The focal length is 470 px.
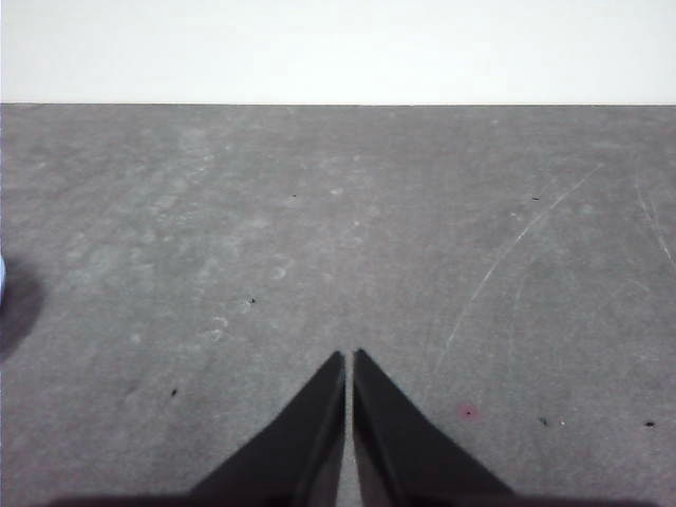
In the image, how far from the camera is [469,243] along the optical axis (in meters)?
0.386

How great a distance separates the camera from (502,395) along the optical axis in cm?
25.8

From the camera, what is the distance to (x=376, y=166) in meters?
0.513

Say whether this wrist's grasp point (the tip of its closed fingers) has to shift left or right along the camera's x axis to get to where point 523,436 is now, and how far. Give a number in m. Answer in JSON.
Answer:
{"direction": "right", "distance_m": 0.087}

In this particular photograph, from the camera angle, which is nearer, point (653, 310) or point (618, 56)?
point (653, 310)

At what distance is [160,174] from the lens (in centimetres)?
50.2

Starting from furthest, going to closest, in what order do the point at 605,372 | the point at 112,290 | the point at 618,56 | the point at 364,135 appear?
the point at 618,56
the point at 364,135
the point at 112,290
the point at 605,372

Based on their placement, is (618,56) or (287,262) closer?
(287,262)

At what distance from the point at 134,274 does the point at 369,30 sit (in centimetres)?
45.4

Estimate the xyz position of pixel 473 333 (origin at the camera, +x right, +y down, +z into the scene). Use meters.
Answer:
(0.080, 0.051, 0.299)

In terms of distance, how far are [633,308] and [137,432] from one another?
1.012 feet

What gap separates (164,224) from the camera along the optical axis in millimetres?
416

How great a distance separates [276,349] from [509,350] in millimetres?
140

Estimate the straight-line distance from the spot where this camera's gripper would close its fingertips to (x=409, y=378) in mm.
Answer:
156

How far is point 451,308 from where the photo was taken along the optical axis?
31.8 centimetres

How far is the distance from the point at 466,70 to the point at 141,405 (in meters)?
0.583

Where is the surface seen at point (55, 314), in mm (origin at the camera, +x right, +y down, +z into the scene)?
(-193, 41, 317)

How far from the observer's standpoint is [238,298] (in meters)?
0.330

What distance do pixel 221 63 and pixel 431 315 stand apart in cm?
51.9

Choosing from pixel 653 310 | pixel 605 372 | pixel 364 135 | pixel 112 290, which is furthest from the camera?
pixel 364 135

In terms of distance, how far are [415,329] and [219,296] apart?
13.7 cm

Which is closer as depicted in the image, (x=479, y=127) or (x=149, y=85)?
(x=479, y=127)

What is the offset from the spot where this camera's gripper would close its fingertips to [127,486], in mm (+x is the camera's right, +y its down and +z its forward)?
(-101, 77, 95)

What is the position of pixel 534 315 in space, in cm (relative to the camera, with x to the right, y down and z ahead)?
(12.3, 4.1, 31.1)

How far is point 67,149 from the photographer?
22.12 inches

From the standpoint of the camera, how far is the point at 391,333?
11.77 inches

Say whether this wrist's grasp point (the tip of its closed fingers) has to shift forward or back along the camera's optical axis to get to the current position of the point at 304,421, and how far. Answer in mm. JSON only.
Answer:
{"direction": "back", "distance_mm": 37}
